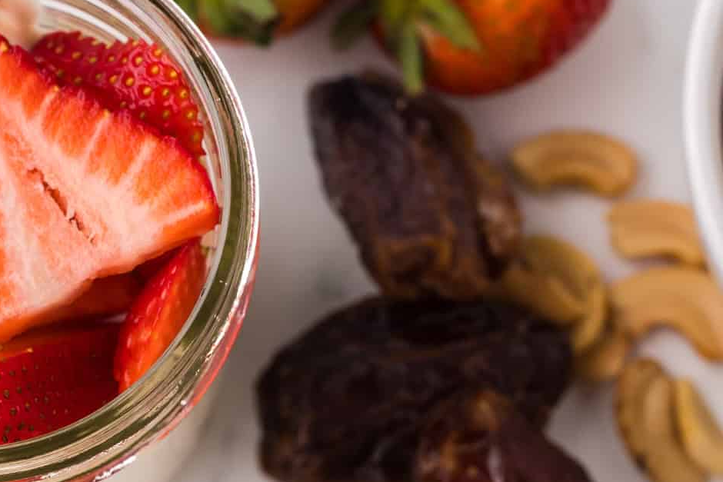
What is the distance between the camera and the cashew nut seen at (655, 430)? I'd say 392 mm.
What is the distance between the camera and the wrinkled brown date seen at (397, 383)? I'd say 375 mm.
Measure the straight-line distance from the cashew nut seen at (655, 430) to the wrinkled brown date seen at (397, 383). Straight line: 49 mm.
